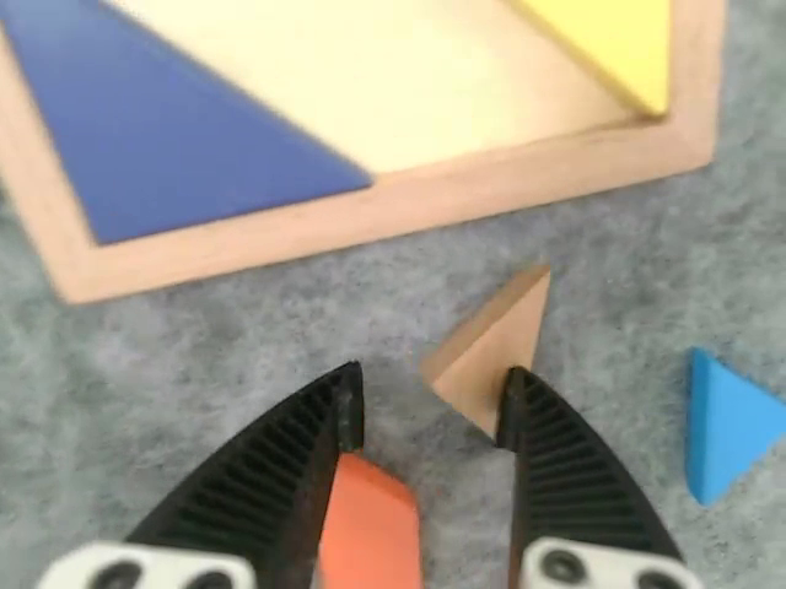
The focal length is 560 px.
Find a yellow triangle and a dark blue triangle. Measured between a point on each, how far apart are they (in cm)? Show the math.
Yellow triangle: at (602, 37), depth ≈ 9.3 cm
Dark blue triangle: at (161, 123), depth ≈ 9.2 cm
Difference across the image ≈ 7.4 cm
Depth difference = 9.3 − 9.2 = 0.1 cm
Distance = √(difference across the image² + depth difference²) = √(7.4² + 0.1²) = 7.4 cm
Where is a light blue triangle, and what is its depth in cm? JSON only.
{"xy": [731, 423], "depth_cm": 13.7}
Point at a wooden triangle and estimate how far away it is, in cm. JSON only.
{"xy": [491, 350], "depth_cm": 11.9}
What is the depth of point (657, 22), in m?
0.09
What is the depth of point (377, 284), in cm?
11.8
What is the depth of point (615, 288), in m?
0.13
